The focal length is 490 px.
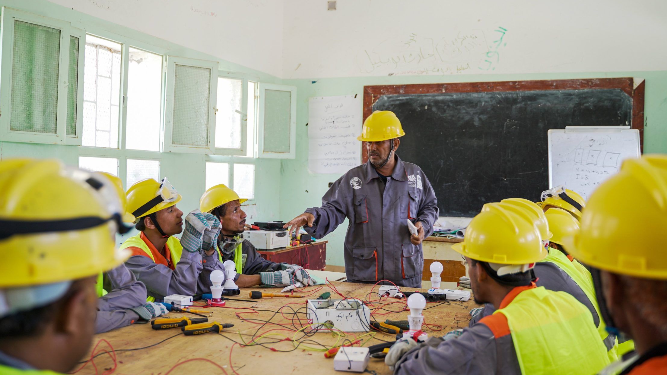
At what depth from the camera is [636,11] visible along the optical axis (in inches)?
220

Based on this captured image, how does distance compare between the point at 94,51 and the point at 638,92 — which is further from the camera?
the point at 638,92

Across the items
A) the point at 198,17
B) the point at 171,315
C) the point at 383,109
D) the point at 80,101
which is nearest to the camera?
the point at 171,315

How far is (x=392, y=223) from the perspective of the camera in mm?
3735

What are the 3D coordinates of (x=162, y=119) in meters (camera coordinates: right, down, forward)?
(-1.77, -0.71, 5.05)

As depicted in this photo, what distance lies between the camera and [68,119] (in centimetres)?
401

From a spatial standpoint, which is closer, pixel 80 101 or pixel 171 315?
pixel 171 315

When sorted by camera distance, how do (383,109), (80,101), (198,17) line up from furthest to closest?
(383,109), (198,17), (80,101)

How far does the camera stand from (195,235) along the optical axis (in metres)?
2.86

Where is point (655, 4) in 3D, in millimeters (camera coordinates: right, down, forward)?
(3658, -2083, 5533)

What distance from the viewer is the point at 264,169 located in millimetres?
6724

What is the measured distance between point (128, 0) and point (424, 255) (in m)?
4.06

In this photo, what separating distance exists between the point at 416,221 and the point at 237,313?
1744 mm

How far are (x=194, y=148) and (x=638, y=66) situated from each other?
16.8ft

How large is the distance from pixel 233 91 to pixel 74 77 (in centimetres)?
218

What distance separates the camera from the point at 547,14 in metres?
5.86

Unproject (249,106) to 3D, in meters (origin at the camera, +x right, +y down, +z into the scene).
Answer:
(-1.11, -1.08, 6.46)

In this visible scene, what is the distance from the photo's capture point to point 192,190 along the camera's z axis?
215 inches

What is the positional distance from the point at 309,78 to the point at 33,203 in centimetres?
626

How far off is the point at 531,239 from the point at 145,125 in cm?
423

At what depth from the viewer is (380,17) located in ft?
21.4

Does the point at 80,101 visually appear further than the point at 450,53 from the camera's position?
No

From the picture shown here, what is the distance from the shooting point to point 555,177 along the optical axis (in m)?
5.68
